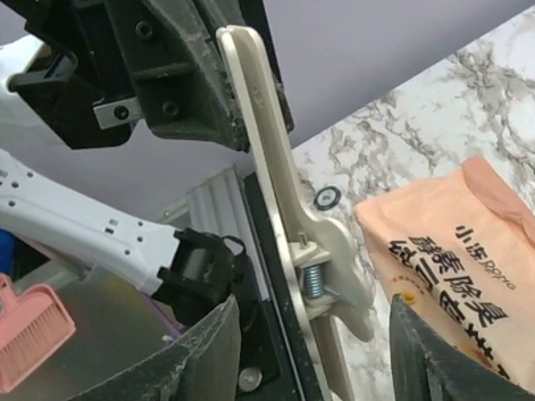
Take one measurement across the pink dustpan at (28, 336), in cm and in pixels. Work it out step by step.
True size ≈ 15.1 cm
Edge pixels: (23, 380), (36, 285)
Size in pixels = √((36 − 23)² + (380 − 285)²) = 96 px
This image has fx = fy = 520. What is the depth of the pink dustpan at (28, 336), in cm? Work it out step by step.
Distance = focal length × true size / size in pixels = 520 × 15.1 / 96 = 81.8 cm
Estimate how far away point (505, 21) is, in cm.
77.5
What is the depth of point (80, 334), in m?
0.767
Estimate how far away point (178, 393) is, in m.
0.088
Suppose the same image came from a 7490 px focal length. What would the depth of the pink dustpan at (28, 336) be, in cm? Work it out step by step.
Distance = focal length × true size / size in pixels = 7490 × 15.1 / 96 = 1178.1 cm
